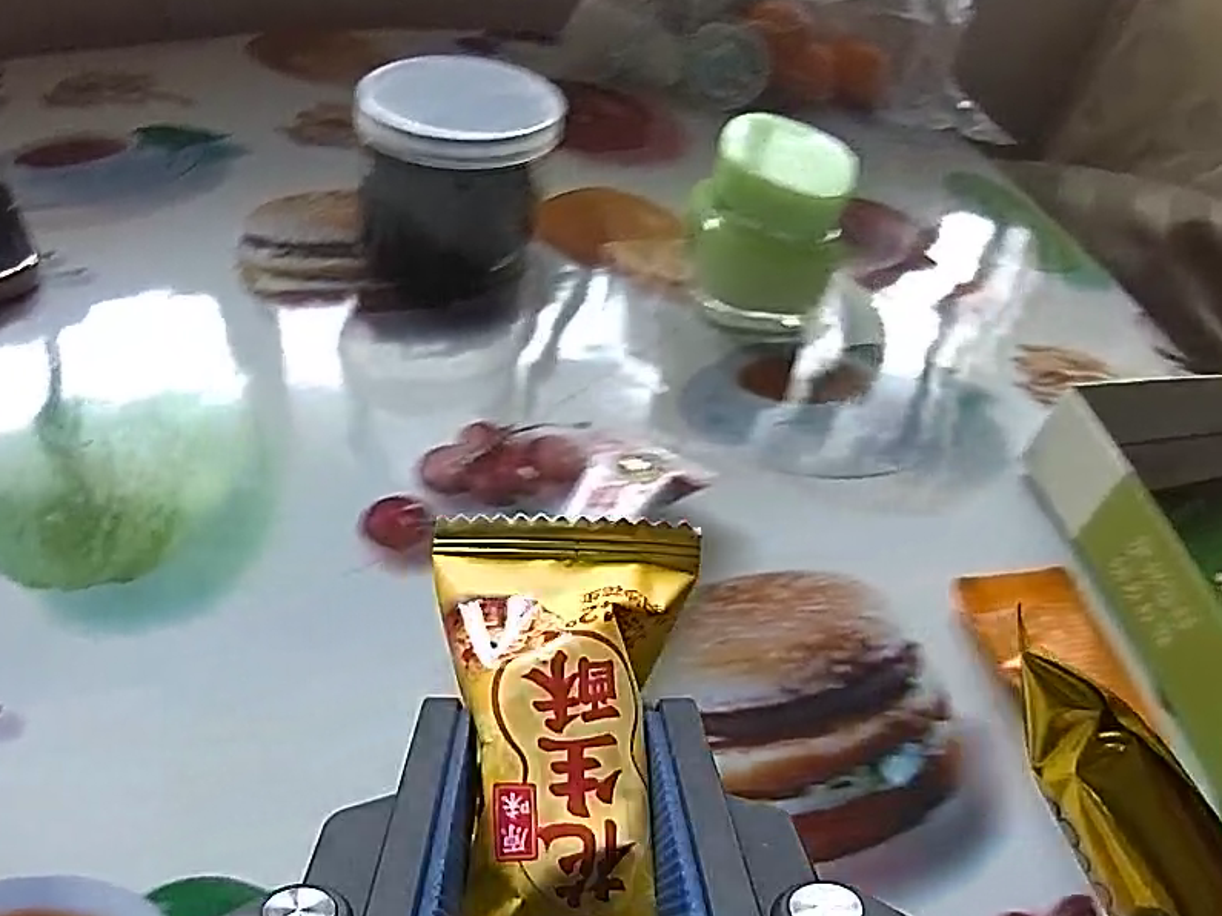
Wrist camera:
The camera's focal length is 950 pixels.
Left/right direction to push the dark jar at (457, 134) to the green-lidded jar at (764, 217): right.
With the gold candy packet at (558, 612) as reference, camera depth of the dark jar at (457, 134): farther.
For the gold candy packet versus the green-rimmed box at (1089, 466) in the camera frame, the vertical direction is down.
